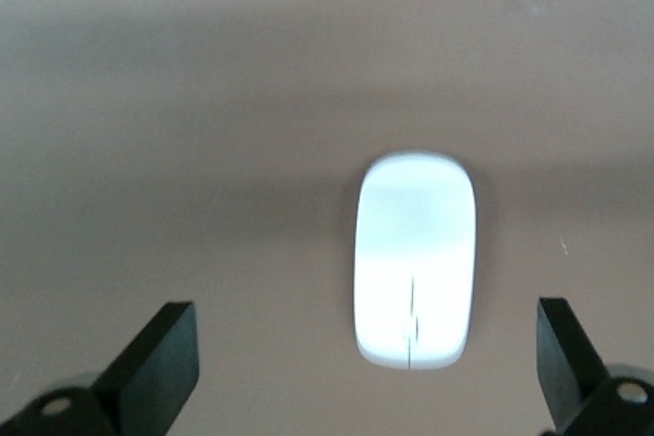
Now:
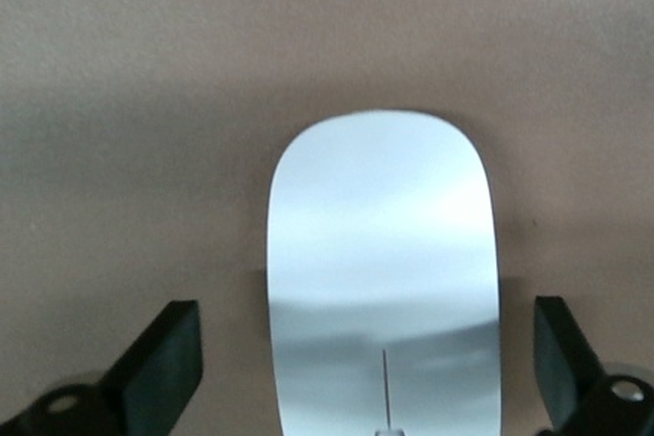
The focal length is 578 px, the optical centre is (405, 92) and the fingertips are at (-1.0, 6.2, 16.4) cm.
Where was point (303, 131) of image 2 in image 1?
[376, 162]
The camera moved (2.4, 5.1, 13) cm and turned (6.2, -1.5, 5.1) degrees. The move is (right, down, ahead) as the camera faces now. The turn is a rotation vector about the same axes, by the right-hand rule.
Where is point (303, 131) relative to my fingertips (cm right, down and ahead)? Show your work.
Same point in image 1: (376, 162)
Lens distortion: small
With the camera's turn undone = (376, 162) rotated by (-6.2, 1.5, -5.1) degrees = (400, 228)
Disparity in x = 400 - 303 = 97 px
Pixels from centre = 400 - 405 = -5 px
Depth = (focal length × move right - pixels from centre × move ahead) / disparity = (578 × 2.4 - (-5) × 13) / 97 = (1387.2 - (-65)) / 97 = 1452.2 / 97 = 15.0 cm
Right of the camera = (x - centre x) × depth / focal length = (303 - 405) × 15.0 / 578 = -2.6 cm
Down from the camera = (y - centre y) × depth / focal length = (131 - 92) × 15.0 / 578 = 1.0 cm
Offset = (right, down, depth) - fingertips = (-2.6, 1.0, 15.0) - (-1.0, 6.2, 16.4) = (-1.6, -5.2, -1.4) cm
If I closed now, would that point be between the fingertips? no
